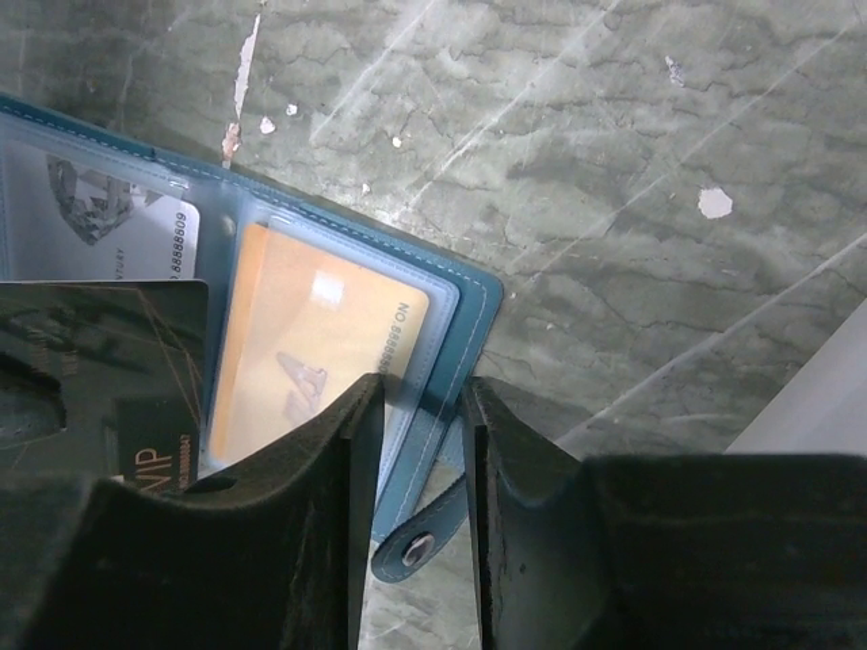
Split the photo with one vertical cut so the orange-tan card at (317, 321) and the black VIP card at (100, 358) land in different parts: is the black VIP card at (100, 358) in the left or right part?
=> left
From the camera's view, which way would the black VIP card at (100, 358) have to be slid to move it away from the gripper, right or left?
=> left
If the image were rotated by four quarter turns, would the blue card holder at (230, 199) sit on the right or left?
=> left
